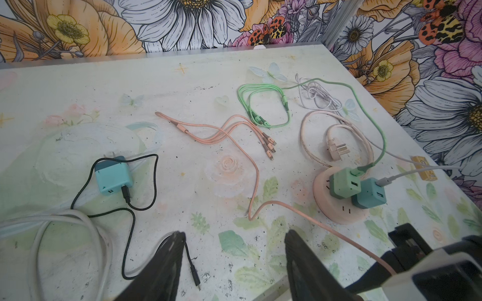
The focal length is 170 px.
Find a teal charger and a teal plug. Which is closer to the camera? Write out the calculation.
Teal charger: pixel (113, 172), depth ~ 25.6 cm
Teal plug: pixel (372, 198), depth ~ 28.5 cm
Compare the depths: 25.6 < 28.5
Closer to the camera: teal charger
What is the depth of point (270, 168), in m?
0.351
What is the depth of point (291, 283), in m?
0.083
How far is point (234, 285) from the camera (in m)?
0.244
